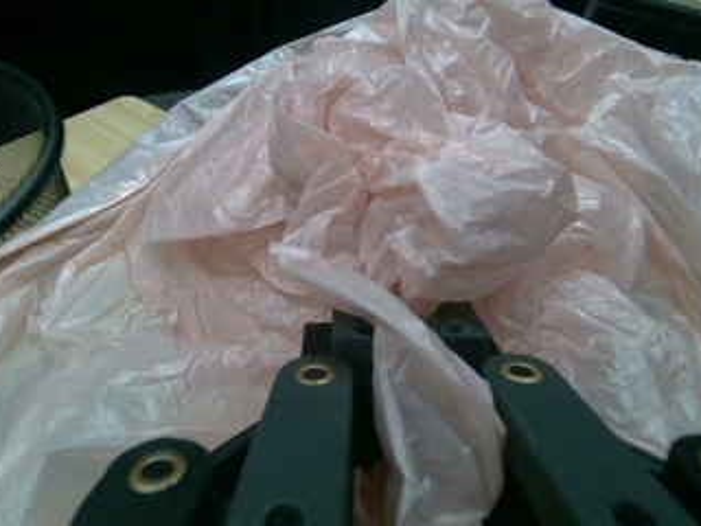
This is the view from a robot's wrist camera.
Is pixel (176,69) located more distant from the camera compared to pixel (307,408)? True or false?
Answer:
true
Is pixel (77,128) located more distant from the camera compared to pixel (165,60)? True or false?
Answer:
false
Is pixel (97,152) located more distant from the camera compared to pixel (480,349)? True or false?
Answer:
true
Pixel (88,154) — depth? Tell me briefly.
Answer:
Estimated at 652 millimeters.
